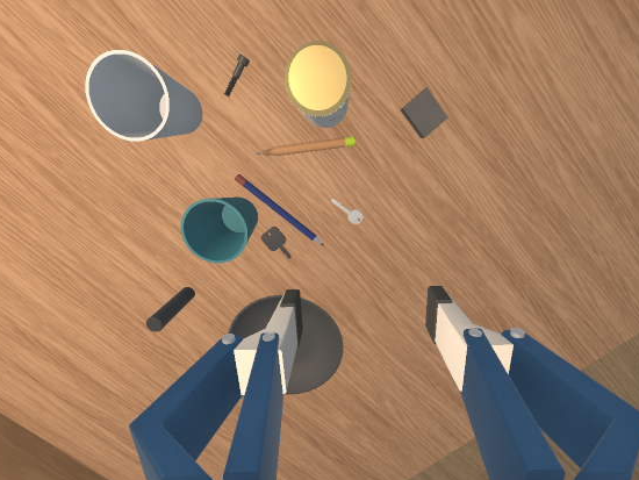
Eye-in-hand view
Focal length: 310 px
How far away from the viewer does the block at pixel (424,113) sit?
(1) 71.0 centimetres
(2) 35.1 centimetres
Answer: 2
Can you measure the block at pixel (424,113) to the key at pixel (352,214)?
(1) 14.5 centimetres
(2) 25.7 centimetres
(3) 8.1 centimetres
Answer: 1
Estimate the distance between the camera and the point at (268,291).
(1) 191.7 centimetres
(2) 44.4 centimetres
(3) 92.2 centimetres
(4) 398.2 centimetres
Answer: 2
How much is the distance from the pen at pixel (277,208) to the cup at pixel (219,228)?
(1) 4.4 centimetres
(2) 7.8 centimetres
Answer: 2
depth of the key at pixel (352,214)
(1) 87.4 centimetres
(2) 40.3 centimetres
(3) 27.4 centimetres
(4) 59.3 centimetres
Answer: 2
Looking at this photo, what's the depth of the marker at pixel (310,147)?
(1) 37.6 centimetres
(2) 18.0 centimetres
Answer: 1
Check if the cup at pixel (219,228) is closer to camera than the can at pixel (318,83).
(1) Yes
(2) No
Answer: 2
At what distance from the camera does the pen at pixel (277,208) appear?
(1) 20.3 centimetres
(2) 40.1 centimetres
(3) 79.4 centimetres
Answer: 2
